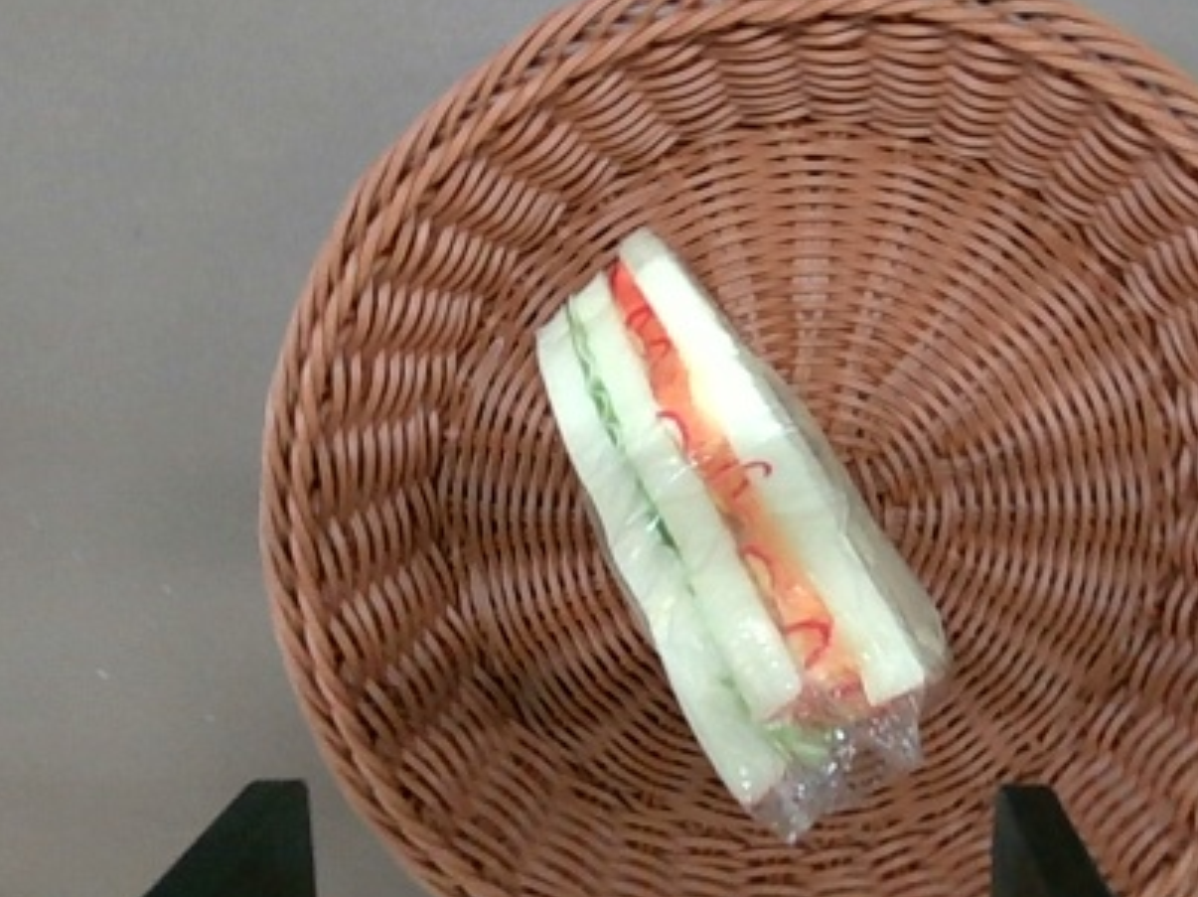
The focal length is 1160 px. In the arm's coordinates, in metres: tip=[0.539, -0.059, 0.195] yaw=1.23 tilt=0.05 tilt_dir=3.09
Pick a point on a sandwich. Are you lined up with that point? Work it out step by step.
Sandwich: at (734, 543)
Spot straight below the gripper: (693, 636)
Offset right in the picture ≈ 0.009 m
Offset up in the picture ≈ 0.018 m
Picture right, in the arm's axes = (cos(yaw), sin(yaw)) = (cos(1.23), sin(1.23)) = (0.334, 0.942)
Picture up, in the arm's axes = (-sin(yaw), cos(yaw)) = (-0.942, 0.334)
Move = offset right * picture right + offset up * picture up = 0.009 * (0.334, 0.942) + 0.018 * (-0.942, 0.334) = (-0.014, 0.014) m
Target = tip + move = (0.539, -0.059) + (-0.014, 0.014) = (0.525, -0.045) m
Distance to move = sqrt((-0.014)^2 + 0.014^2) = 0.01980 m
Lined up (within 0.02 m)? 0.01980 < 0.02, so yes
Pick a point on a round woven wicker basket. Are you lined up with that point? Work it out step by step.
Round woven wicker basket: at (1098, 239)
Spot straight below the gripper: (693, 636)
Offset right in the picture ≈ 0.111 m
Offset up in the picture ≈ 0.086 m
Picture right, in the arm's axes = (cos(yaw), sin(yaw)) = (cos(1.23), sin(1.23)) = (0.334, 0.942)
Picture up, in the arm's axes = (-sin(yaw), cos(yaw)) = (-0.942, 0.334)
Move = offset right * picture right + offset up * picture up = 0.111 * (0.334, 0.942) + 0.086 * (-0.942, 0.334) = (-0.044, 0.133) m
Target = tip + move = (0.539, -0.059) + (-0.044, 0.133) = (0.495, 0.074) m
Distance to move = sqrt((-0.044)^2 + 0.133^2) = 0.140 m
Lined up (within 0.02 m)? 0.140 >= 0.02, so no
